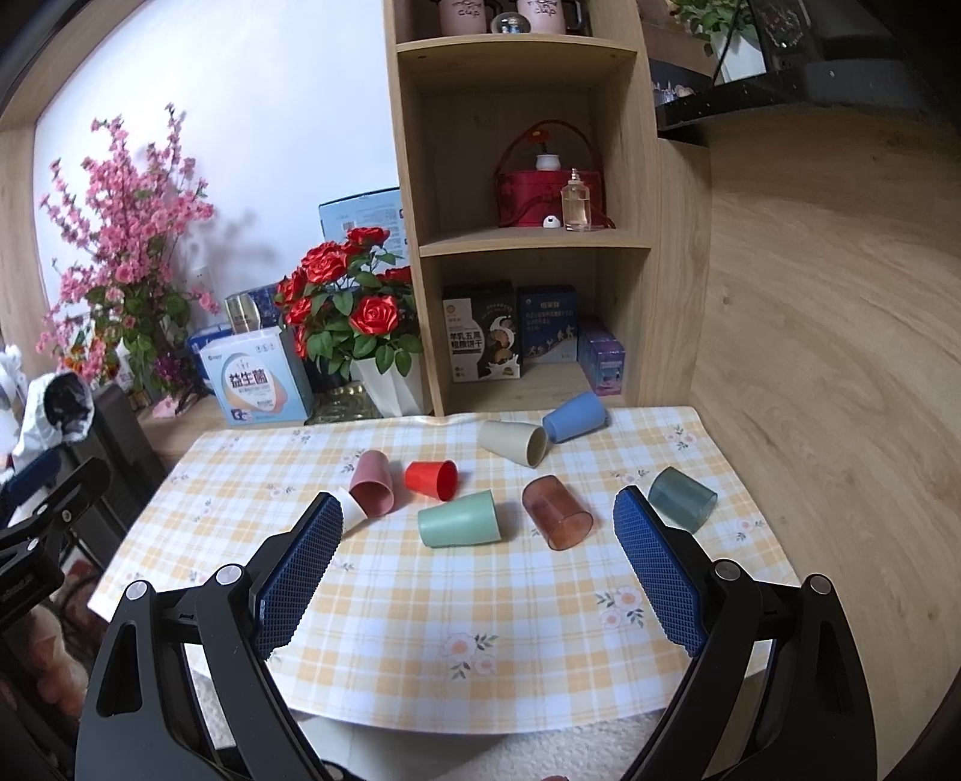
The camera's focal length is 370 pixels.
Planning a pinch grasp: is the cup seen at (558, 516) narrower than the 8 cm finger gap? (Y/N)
Y.
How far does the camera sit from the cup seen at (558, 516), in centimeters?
Roughly 44 cm.
